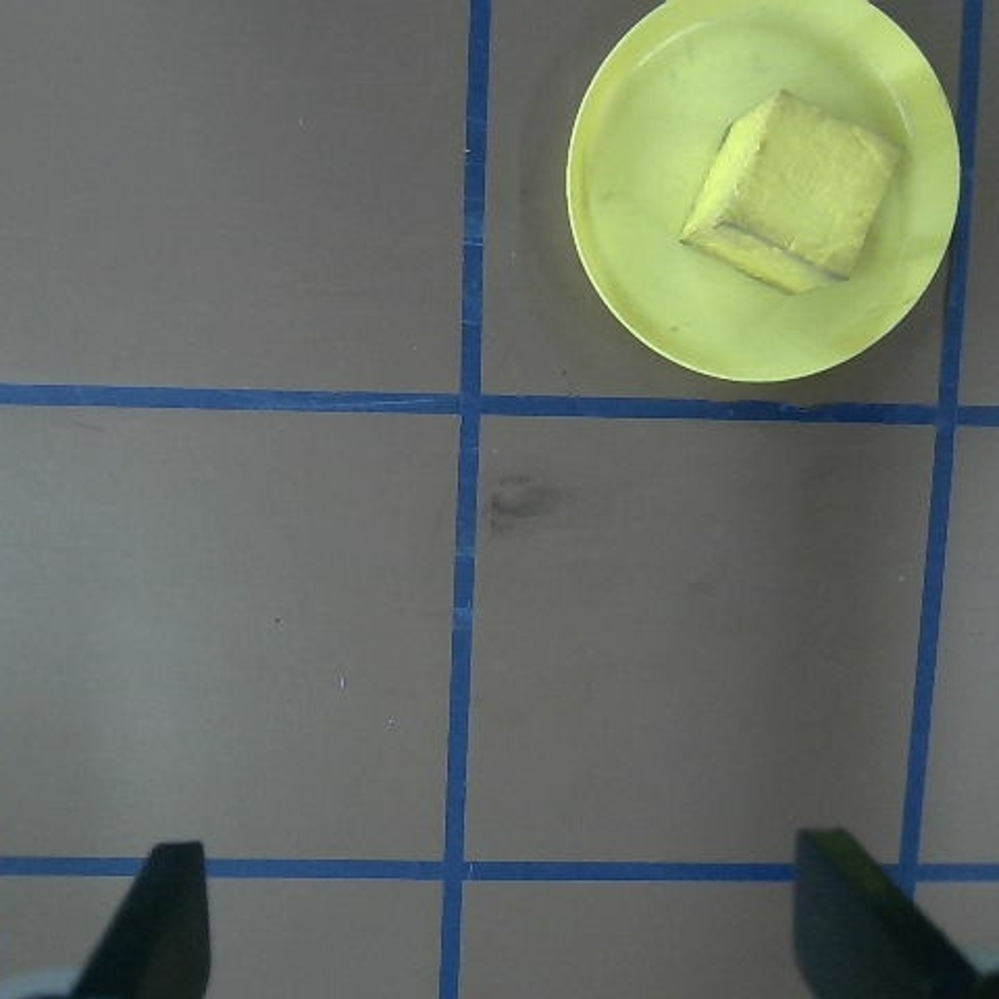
Query: Toward the yellow plate near (700,61), how far does the block near (793,192) need to go in each camera direction: left/right, up/down, forward/back?
a: left: 1.0 inches, then down: 3.1 inches, then forward: 2.0 inches
b: right: 1.0 inches, then up: 3.1 inches, then forward: 2.0 inches
c: left: 1.0 inches, then up: 3.1 inches, then forward: 2.0 inches
d: right: 1.0 inches, then down: 3.1 inches, then forward: 2.0 inches
Result: c
Query: I'm curious, is the block near (793,192) narrower than 5 inches?
a: No
b: Yes
Result: b
